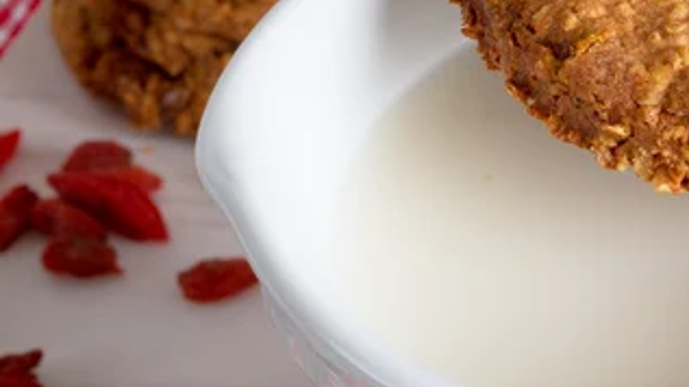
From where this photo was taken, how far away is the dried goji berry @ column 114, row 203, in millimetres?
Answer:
Estimated at 411 mm.
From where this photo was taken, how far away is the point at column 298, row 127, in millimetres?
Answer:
Estimated at 318 mm.
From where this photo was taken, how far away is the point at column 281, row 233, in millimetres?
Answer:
Estimated at 299 mm.
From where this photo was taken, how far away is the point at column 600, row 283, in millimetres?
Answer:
Estimated at 315 mm.
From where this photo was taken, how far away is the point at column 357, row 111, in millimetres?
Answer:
Estimated at 329 mm.
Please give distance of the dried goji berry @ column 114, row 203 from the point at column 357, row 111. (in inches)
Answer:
About 3.6 in, straight-line.
